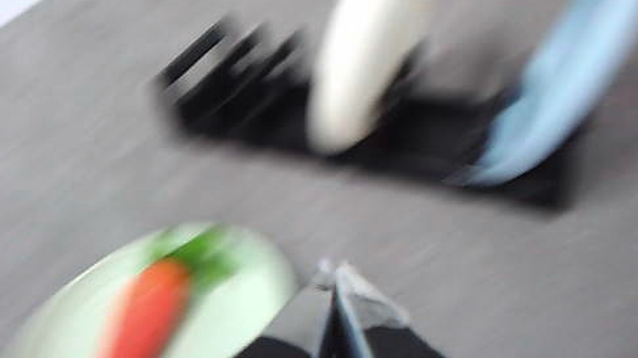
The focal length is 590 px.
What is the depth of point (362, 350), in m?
0.092
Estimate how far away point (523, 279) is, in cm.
43.8
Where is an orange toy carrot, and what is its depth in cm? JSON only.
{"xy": [155, 303], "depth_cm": 43.4}
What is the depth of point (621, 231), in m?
0.458
